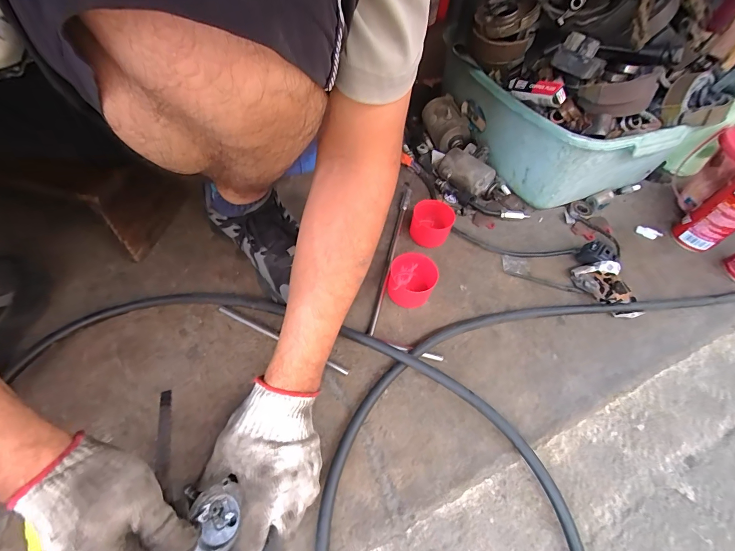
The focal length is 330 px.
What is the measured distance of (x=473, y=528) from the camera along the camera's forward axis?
0.355 m

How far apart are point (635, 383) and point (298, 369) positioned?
1.480 ft

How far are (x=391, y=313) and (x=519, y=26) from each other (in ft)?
1.650

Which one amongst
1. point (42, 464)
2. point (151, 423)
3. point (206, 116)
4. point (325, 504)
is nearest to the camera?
point (206, 116)

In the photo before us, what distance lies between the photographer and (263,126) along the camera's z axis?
0.527ft

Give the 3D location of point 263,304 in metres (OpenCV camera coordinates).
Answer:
(-0.142, 0.040, 0.456)

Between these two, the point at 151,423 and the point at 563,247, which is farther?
the point at 563,247

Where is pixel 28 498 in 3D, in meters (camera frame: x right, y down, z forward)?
(-0.233, 0.154, 0.230)

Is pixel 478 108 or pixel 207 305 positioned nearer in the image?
pixel 207 305

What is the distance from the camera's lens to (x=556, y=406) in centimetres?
42.5

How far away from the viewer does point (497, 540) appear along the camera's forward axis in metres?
0.352

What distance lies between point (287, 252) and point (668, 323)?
0.583 metres

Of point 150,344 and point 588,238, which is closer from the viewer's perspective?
point 150,344

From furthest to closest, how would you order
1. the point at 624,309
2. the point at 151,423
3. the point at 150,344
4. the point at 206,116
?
the point at 624,309 > the point at 150,344 > the point at 151,423 > the point at 206,116

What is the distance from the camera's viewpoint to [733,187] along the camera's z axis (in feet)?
1.765

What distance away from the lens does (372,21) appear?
19.8 centimetres

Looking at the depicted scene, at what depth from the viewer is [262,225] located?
430 mm

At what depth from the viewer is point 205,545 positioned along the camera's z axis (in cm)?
30.2

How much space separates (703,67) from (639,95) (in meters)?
0.152

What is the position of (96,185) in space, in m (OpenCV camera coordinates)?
(-0.345, -0.114, 0.427)

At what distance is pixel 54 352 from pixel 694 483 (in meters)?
0.803

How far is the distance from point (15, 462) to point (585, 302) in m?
0.656

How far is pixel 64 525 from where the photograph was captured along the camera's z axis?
229mm
